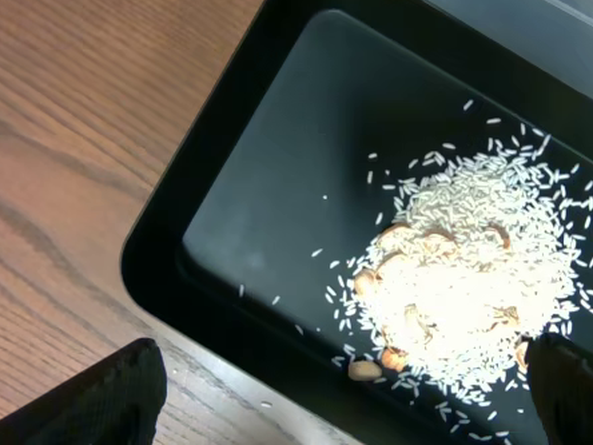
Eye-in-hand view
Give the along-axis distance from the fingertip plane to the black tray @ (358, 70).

168 mm.

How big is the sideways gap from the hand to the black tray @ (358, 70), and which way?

9 mm to the right.

